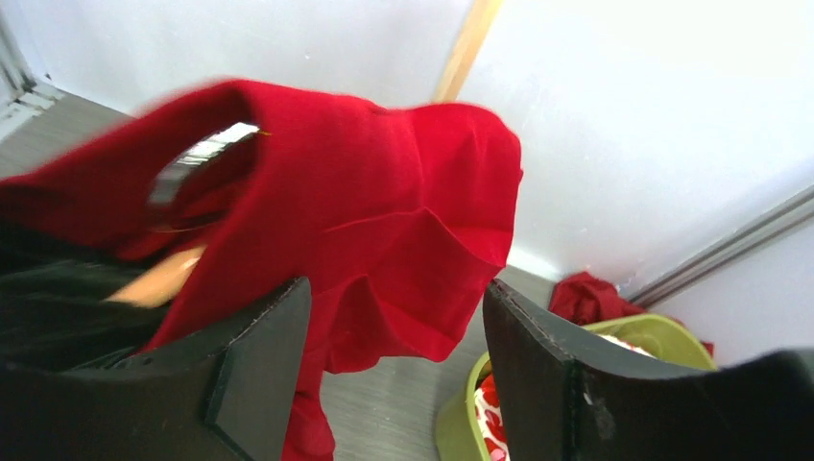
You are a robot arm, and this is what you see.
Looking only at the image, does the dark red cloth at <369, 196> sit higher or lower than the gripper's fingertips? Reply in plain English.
In the image, the dark red cloth at <369, 196> appears higher than the gripper's fingertips.
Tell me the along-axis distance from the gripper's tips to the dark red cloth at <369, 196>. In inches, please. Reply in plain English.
0.9 in ahead.
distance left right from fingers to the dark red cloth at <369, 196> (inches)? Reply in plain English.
Close to 0.3 in to the left.
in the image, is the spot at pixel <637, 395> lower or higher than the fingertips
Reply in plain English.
The spot at pixel <637, 395> is lower in the image.
